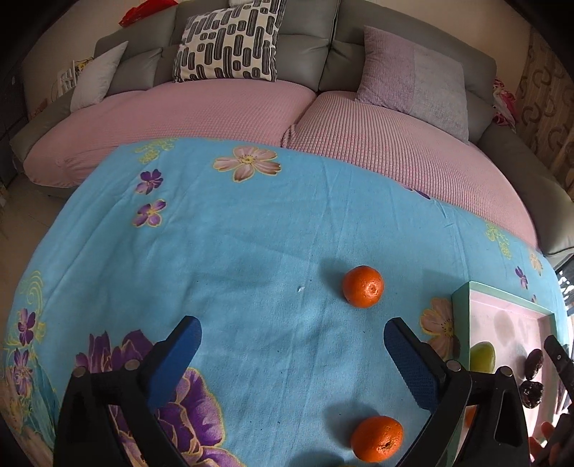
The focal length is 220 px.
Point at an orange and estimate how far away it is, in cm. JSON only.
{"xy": [363, 284], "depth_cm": 16.7}
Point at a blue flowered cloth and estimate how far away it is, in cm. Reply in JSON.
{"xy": [242, 237], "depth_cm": 20.5}
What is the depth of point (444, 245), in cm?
23.1
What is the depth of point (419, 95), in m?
0.44
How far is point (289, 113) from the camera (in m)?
0.46
